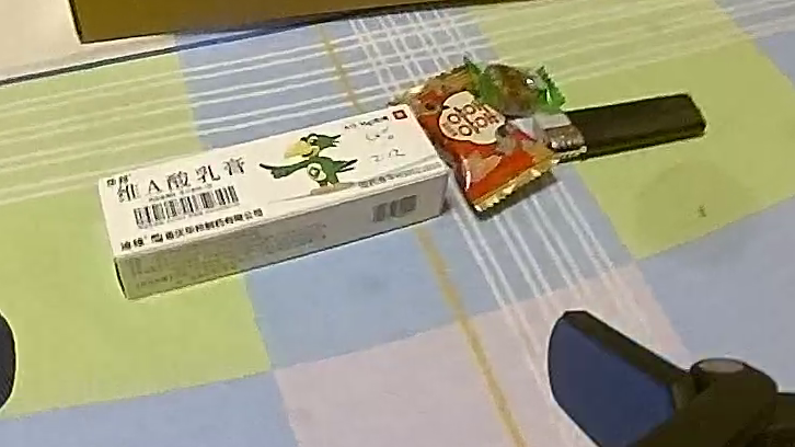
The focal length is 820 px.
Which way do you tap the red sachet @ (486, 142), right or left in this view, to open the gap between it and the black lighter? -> left
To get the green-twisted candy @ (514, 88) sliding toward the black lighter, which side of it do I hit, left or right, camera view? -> left
